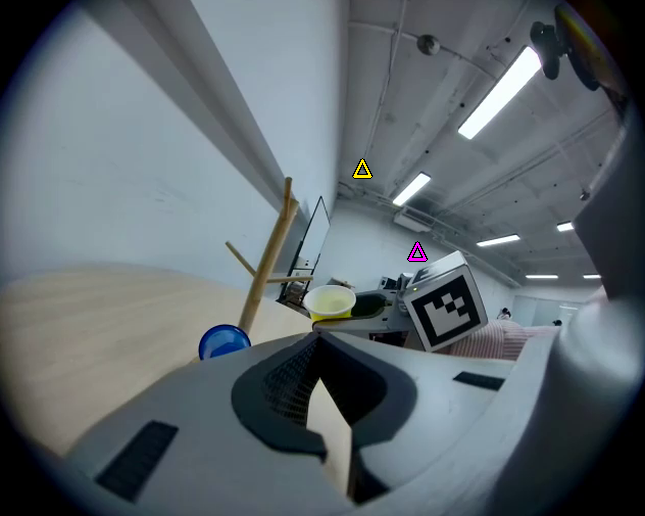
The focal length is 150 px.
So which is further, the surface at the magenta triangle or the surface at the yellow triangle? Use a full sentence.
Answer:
Comparing how far the surface at the magenta triangle and the surface at the yellow triangle are from the camera, the farther is the surface at the magenta triangle.
